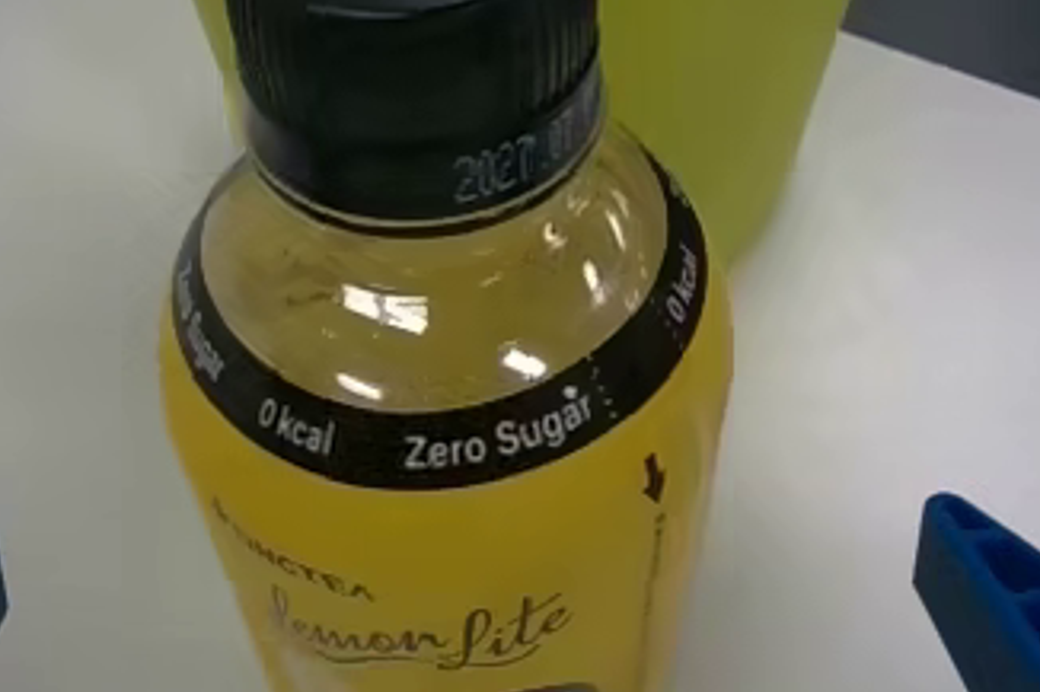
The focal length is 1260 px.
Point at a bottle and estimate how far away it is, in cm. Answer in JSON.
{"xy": [448, 403], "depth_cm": 11.2}
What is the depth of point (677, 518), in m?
0.129
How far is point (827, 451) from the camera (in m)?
0.297
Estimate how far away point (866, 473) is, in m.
0.292
